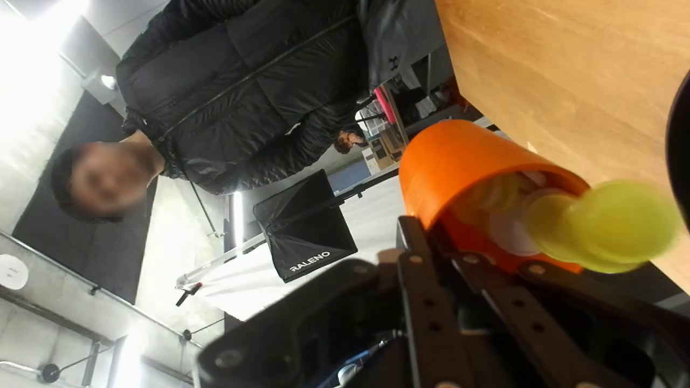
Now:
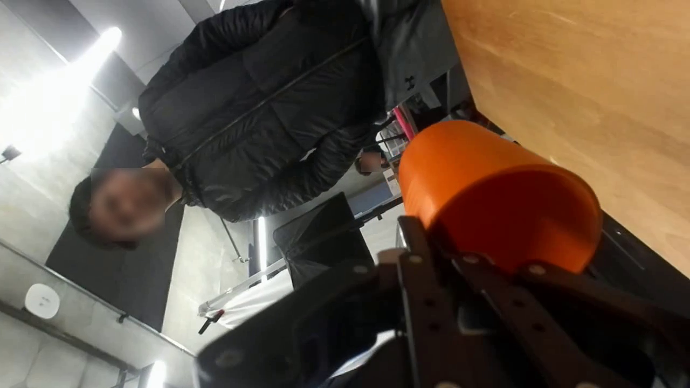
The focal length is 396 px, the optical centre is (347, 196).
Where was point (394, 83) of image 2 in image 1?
[378, 63]
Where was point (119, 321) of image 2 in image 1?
[91, 293]
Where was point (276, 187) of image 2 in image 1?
[260, 161]
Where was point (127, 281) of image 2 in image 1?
[99, 253]
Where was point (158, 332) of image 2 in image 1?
[132, 304]
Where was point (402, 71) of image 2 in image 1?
[386, 52]
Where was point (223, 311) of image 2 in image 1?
[201, 284]
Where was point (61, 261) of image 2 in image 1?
[29, 232]
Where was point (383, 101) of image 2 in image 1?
[367, 80]
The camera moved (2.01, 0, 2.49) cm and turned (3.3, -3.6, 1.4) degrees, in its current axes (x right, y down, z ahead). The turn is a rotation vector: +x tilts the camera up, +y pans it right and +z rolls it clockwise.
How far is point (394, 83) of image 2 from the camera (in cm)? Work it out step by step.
In image 1: (378, 63)
Lens distortion: small
Without the rotation = (378, 63) rotated by (-3.3, 3.6, -1.4) degrees = (399, 86)
Parallax in x = 399 - 394 = 5 px, too small to triangulate
Depth by eye ~ 103.6 cm
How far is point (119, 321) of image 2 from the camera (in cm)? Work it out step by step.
In image 1: (91, 293)
Lens distortion: small
Without the rotation = (91, 293) rotated by (-3.3, 3.6, -1.4) degrees = (124, 319)
Parallax in x = 124 - 119 = 5 px, too small to triangulate
Depth by eye ~ 296.9 cm
